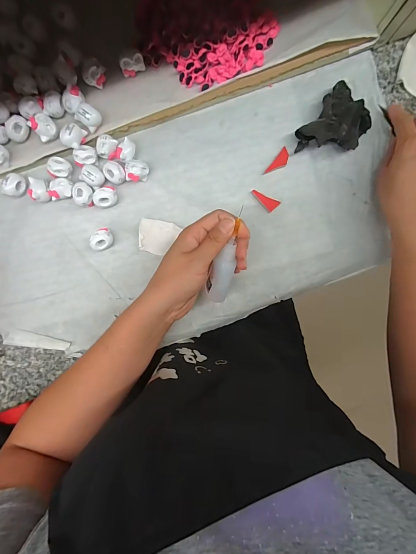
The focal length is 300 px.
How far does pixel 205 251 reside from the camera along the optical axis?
0.260 metres

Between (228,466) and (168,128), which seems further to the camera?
(168,128)

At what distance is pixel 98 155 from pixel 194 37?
160 mm

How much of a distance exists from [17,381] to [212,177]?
327mm

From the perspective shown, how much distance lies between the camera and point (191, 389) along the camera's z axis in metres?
0.260

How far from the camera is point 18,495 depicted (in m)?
0.228

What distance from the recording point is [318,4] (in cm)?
32.3

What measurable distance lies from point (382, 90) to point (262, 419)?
1.294 ft

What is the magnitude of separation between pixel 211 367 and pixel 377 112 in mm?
353

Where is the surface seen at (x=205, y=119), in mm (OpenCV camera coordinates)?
(-3, -180, 339)

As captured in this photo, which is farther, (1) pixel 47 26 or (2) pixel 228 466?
(1) pixel 47 26

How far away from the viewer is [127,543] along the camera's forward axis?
158 millimetres

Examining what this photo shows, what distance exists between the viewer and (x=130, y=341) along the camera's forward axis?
27.0cm

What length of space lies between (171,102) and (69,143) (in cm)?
11.8

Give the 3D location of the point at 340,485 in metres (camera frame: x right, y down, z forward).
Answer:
(0.084, 0.132, 0.189)

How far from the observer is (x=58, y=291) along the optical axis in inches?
13.38

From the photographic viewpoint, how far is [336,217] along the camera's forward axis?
13.73 inches

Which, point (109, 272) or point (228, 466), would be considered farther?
point (109, 272)

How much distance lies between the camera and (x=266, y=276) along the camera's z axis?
35.2 cm

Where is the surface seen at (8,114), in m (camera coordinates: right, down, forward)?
(-0.201, -0.164, 0.300)

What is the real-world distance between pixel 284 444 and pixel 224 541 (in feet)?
0.233
